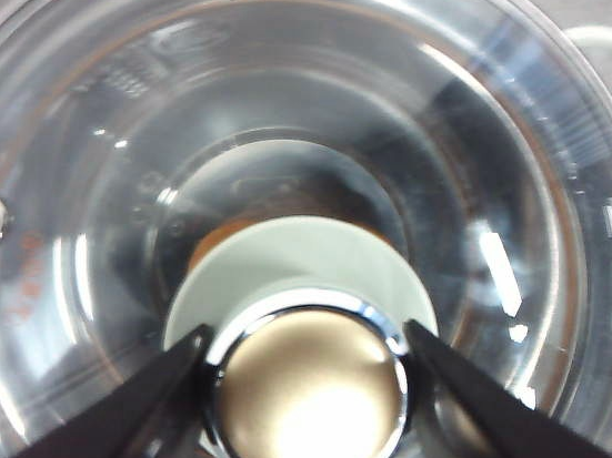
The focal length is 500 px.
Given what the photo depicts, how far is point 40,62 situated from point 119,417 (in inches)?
4.68

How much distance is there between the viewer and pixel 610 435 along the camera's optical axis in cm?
17.2

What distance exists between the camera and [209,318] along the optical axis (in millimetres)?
120

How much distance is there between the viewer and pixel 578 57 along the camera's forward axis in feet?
0.51

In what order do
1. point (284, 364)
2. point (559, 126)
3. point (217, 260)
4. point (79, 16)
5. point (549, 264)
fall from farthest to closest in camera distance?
1. point (549, 264)
2. point (559, 126)
3. point (79, 16)
4. point (217, 260)
5. point (284, 364)

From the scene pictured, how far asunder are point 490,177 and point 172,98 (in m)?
0.14

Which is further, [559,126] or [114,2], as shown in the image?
[559,126]

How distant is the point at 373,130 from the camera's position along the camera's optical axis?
24.2 centimetres

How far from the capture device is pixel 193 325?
122 millimetres

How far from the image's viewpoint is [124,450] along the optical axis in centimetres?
7.0

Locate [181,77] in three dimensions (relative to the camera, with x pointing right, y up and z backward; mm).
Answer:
(-49, 60, -197)

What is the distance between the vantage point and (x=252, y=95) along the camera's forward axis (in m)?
0.23

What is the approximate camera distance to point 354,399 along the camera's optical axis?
97 mm

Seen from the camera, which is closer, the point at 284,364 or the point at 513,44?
the point at 284,364

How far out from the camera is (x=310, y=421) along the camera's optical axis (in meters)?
0.10

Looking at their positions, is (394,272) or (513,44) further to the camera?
(513,44)

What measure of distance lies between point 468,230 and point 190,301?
6.22 inches

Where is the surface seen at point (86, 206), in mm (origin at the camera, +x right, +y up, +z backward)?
(-94, 10, -218)

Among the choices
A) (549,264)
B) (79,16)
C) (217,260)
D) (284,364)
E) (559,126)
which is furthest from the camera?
(549,264)

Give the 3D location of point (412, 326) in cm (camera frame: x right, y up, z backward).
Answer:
(2.1, -2.0, -10.1)

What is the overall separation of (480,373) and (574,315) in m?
0.12

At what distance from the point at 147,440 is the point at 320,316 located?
3.7 centimetres

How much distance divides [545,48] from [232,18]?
10.1 centimetres
